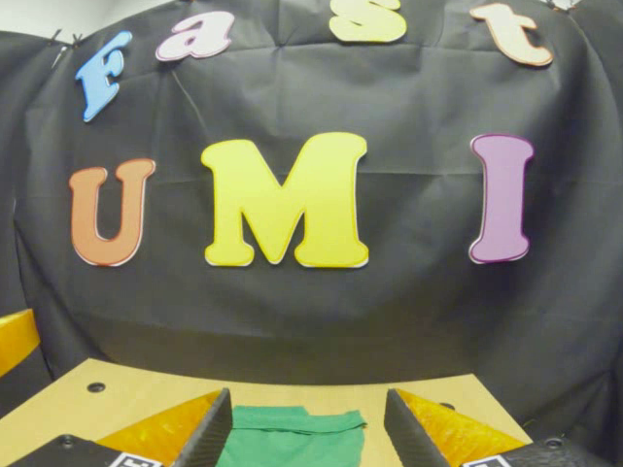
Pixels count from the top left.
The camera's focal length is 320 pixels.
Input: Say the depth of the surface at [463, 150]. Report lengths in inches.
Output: ~25.0 inches
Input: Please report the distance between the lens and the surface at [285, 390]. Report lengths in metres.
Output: ~0.676 metres
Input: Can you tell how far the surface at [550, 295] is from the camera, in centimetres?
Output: ~58.1 centimetres
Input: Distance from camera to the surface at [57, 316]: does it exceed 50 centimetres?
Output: yep
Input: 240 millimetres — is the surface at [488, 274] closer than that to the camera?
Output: nope
